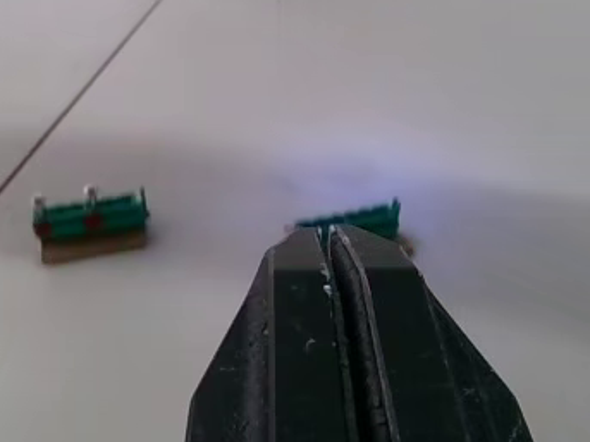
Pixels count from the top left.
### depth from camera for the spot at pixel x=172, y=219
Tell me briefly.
It's roughly 309 mm from the lens.

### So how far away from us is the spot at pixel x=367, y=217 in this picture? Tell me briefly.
Close to 295 mm.

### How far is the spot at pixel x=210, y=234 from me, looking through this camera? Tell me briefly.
303 mm or so.

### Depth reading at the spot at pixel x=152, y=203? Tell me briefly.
It's 315 mm away.

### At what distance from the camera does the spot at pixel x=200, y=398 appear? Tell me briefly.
I'd say 65 mm.

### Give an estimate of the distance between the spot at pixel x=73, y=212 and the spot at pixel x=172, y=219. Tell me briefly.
About 46 mm, straight-line.

